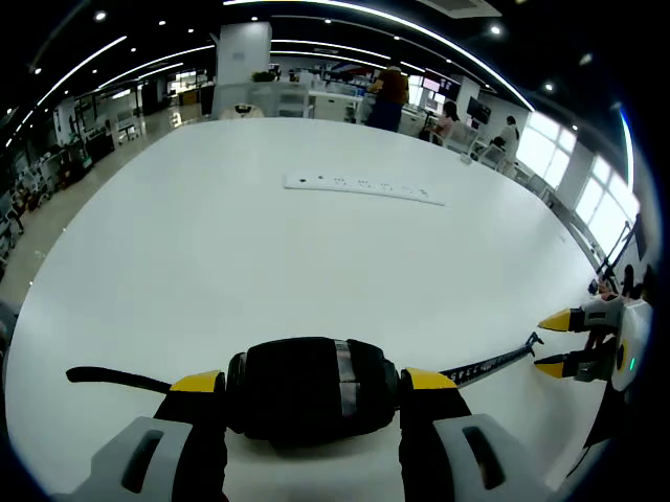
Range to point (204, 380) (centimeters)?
7.8
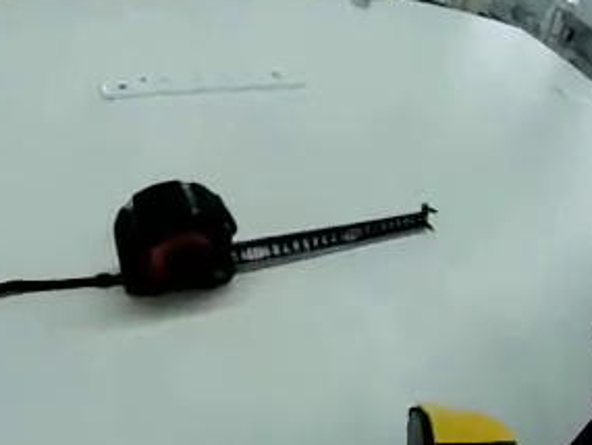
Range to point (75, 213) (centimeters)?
35.5
